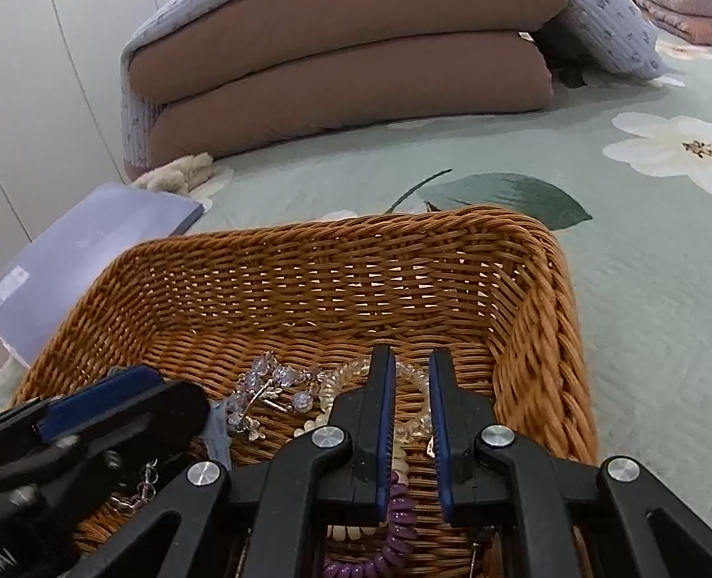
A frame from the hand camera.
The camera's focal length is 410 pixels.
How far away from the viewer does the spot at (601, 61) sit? 427 millimeters.
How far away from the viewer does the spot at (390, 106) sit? 462 millimeters.
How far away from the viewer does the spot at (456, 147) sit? 390 millimeters.
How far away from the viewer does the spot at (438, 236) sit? 188 millimeters.
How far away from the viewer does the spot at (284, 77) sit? 470 millimeters.
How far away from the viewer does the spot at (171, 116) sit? 548 millimeters.
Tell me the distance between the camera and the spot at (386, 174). Close to 385 millimeters.
